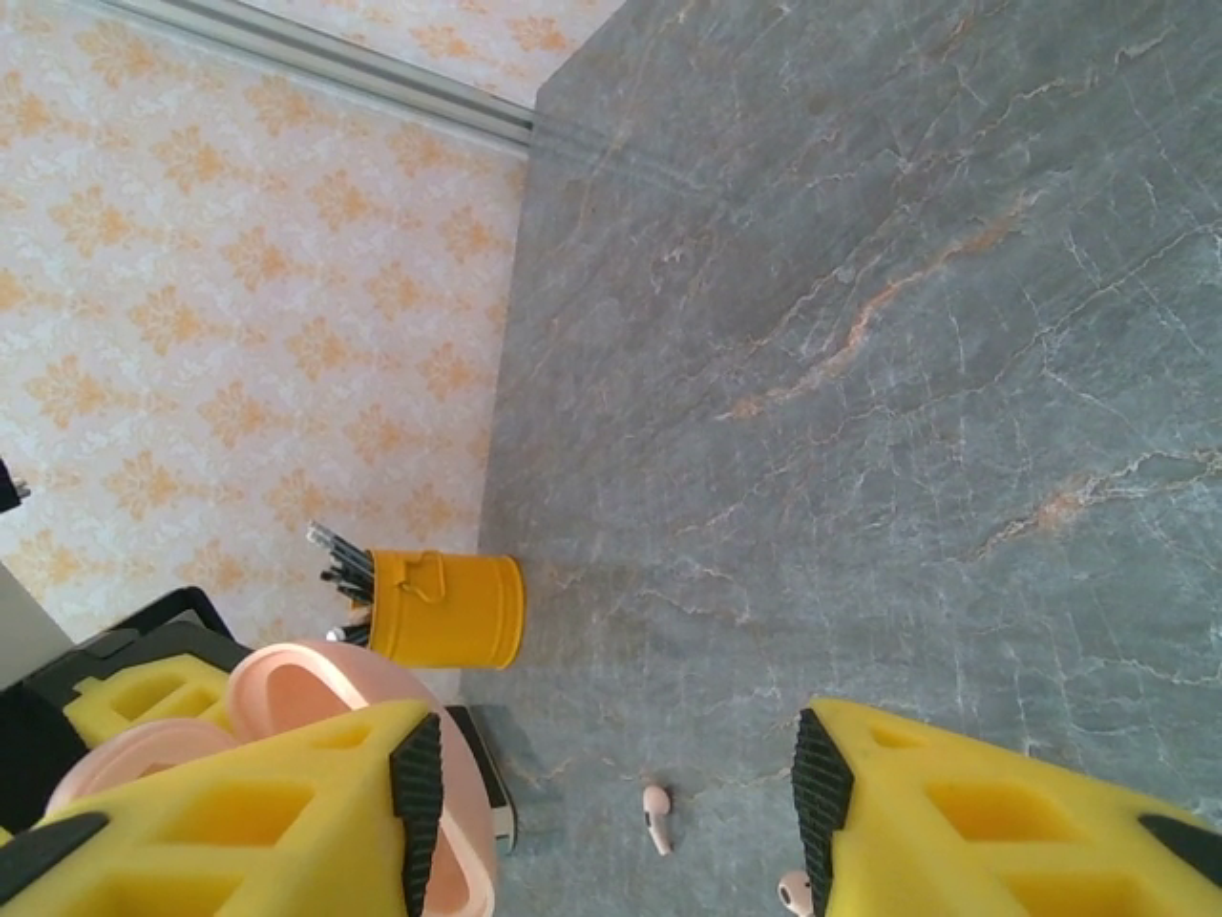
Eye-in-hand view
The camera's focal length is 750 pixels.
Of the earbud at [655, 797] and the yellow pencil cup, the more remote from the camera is the yellow pencil cup.
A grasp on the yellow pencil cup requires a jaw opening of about 114 millimeters.
